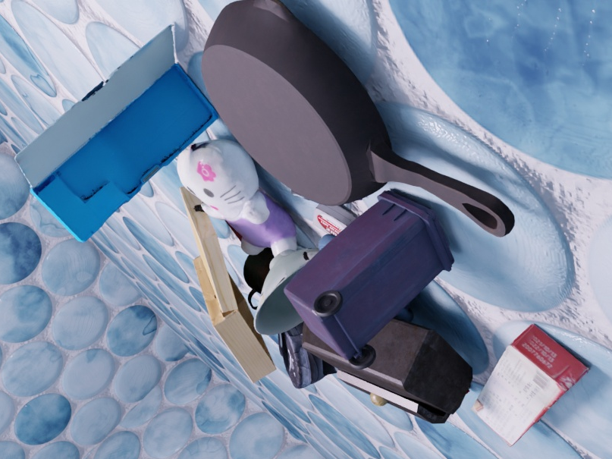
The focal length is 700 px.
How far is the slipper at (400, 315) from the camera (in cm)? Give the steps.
Opposite edges: (321, 237), (412, 319)
True size parallel to the image plane ≈ 15.3 cm
Size in the image = √((412 - 321)² + (319 - 237)²) = 122 px
Depth = focal length × true size / size in the image = 700 × 15.3 / 122 = 87.8 cm
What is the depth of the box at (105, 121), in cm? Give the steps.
Opposite edges: (42, 205), (190, 77)
True size parallel to the image plane ≈ 23.8 cm
Size in the image = √((190 - 42)² + (205 - 77)²) = 196 px
Depth = focal length × true size / size in the image = 700 × 23.8 / 196 = 85.0 cm
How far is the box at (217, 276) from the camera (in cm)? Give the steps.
Opposite edges: (181, 188), (265, 376)
True size parallel to the image plane ≈ 32.8 cm
Size in the image = √((265 - 181)² + (376 - 188)²) = 206 px
Depth = focal length × true size / size in the image = 700 × 32.8 / 206 = 111.5 cm
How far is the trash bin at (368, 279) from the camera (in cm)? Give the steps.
Opposite edges: (427, 207), (317, 338)
True size parallel to the image plane ≈ 17.4 cm
Size in the image = √((427 - 317)² + (338 - 207)²) = 171 px
Depth = focal length × true size / size in the image = 700 × 17.4 / 171 = 71.2 cm
